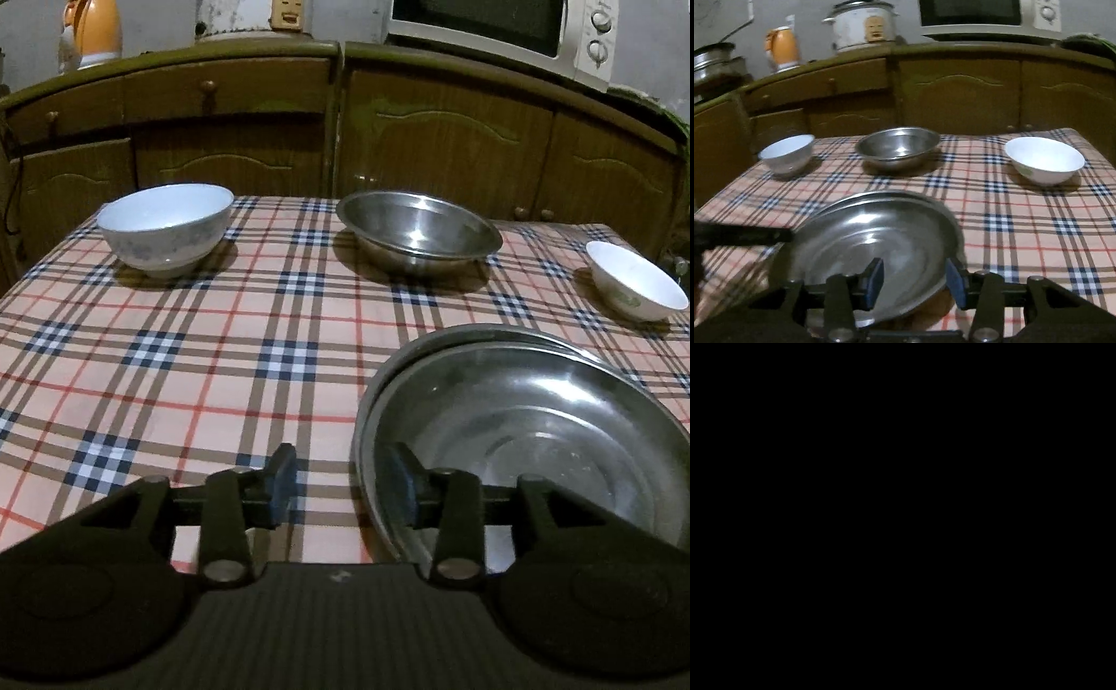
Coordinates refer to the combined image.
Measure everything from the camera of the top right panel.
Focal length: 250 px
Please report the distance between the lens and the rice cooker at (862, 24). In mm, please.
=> 834 mm.
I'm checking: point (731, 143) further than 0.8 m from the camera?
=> Yes.
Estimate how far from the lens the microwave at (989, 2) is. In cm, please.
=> 61.6 cm.
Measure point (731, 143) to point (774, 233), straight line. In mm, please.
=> 1082 mm.
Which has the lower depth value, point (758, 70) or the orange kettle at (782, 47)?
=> The orange kettle at (782, 47).
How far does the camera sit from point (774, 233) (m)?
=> 0.213 m.
